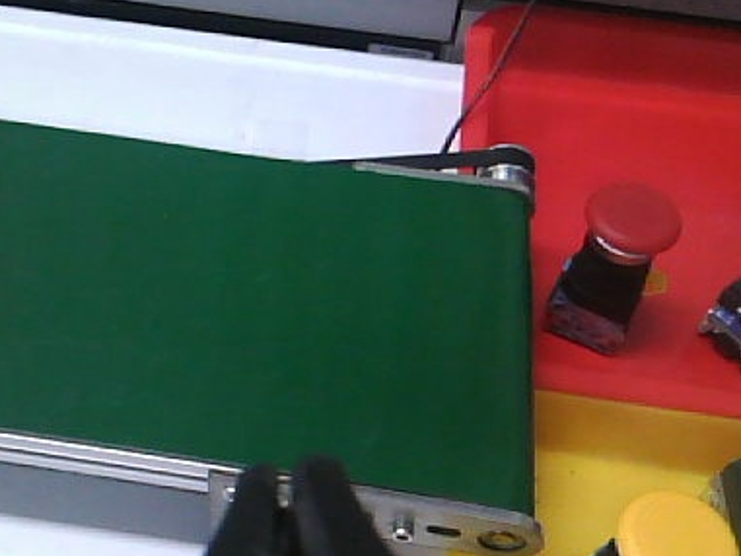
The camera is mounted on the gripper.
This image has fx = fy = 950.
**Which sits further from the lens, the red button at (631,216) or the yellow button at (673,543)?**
the red button

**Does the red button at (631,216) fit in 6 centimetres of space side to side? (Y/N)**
Y

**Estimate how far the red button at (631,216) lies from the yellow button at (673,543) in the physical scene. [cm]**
~13.9 centimetres

